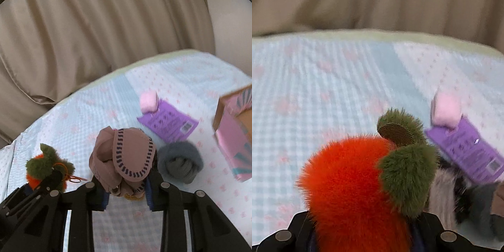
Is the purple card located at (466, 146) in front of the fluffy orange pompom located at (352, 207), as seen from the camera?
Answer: No.
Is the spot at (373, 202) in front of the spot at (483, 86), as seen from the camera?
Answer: Yes.
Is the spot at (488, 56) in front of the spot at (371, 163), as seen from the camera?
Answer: No.
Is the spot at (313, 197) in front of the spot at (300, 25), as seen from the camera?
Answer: Yes.
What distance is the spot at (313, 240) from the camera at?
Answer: 0.077 meters.
